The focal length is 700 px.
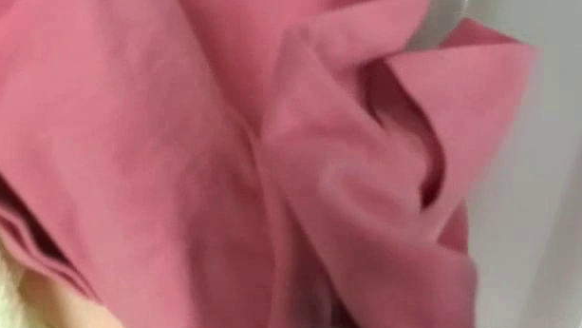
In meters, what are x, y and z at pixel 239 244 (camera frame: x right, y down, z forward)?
(-0.012, 0.019, 0.163)

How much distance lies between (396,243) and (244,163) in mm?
51

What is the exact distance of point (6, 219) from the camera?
0.18 m

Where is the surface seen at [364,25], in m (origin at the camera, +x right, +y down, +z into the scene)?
(0.016, -0.031, 0.161)

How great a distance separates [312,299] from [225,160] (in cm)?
4.2

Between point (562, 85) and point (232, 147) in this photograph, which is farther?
point (562, 85)

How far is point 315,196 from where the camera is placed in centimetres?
13.6

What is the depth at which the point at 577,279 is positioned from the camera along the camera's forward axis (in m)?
0.22

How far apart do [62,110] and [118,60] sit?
19mm

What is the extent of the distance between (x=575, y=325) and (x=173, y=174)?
13.9 centimetres

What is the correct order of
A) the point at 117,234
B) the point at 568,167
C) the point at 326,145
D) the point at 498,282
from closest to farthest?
the point at 326,145
the point at 117,234
the point at 568,167
the point at 498,282

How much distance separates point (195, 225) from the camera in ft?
0.54

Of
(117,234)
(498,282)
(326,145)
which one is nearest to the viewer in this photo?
(326,145)

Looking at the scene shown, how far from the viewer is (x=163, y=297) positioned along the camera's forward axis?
0.16m

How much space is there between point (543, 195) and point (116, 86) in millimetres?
151

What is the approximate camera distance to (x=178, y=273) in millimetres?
162

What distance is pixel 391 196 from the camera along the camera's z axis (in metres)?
0.14

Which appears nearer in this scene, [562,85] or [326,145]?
[326,145]

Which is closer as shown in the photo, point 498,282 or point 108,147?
point 108,147

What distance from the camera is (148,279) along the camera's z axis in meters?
0.16

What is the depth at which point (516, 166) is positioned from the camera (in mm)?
258

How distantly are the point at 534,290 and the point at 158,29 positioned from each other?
0.502 feet

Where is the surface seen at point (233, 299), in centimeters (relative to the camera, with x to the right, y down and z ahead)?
(-1.4, 3.2, 16.1)
